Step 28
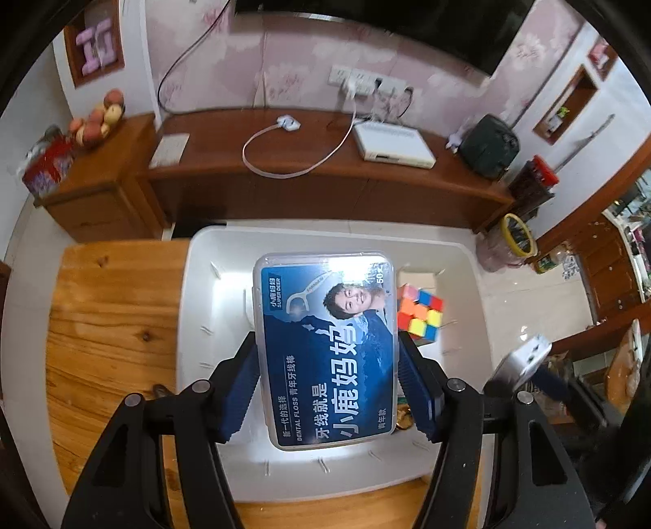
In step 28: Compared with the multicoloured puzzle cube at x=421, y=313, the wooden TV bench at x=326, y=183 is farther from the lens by 24.1 inches.
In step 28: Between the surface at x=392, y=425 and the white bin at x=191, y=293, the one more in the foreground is the surface at x=392, y=425.
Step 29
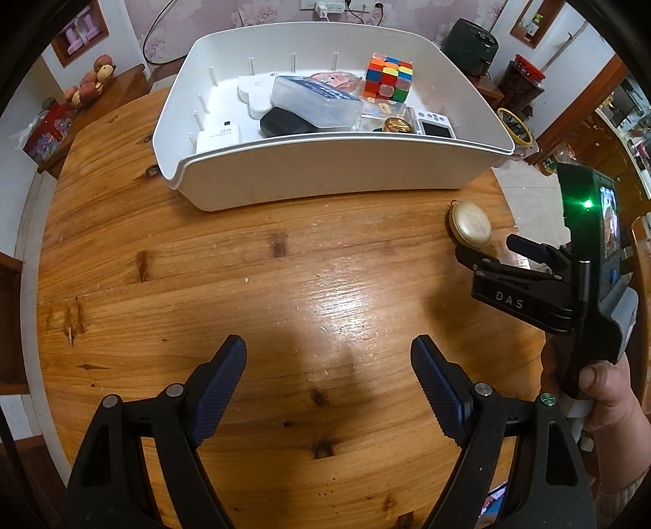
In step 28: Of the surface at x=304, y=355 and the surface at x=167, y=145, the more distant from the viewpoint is the surface at x=167, y=145.
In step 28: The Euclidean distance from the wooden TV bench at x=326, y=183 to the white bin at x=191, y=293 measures 29.9 inches.
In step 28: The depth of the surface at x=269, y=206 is 37.9 inches.
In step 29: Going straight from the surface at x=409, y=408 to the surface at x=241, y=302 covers 6.5 inches.
